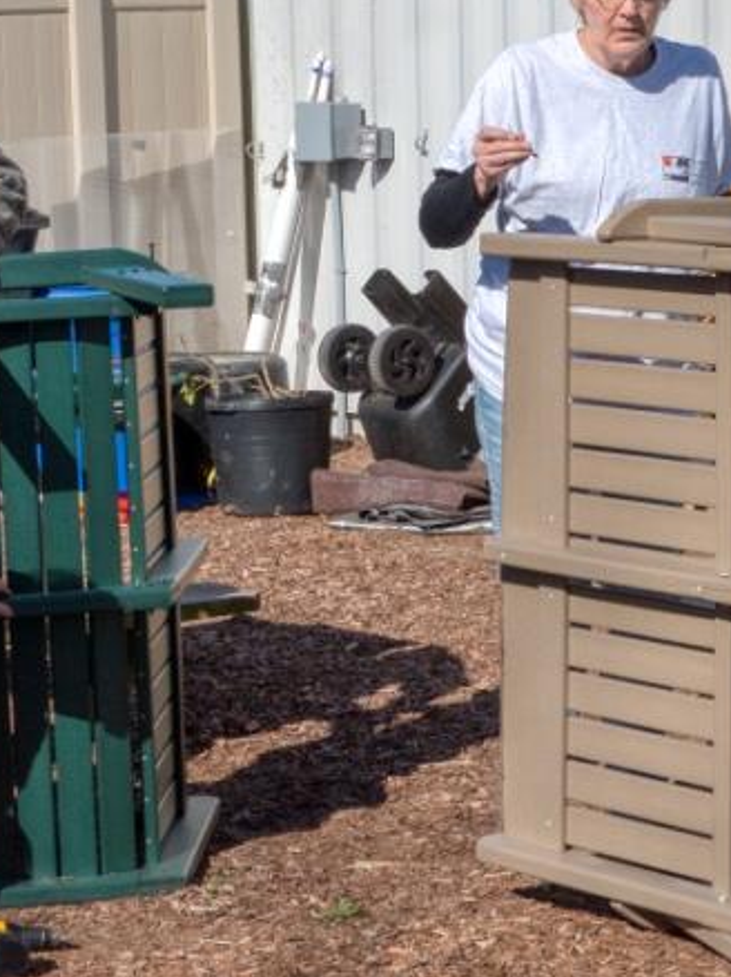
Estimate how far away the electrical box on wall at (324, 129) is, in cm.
1217.2
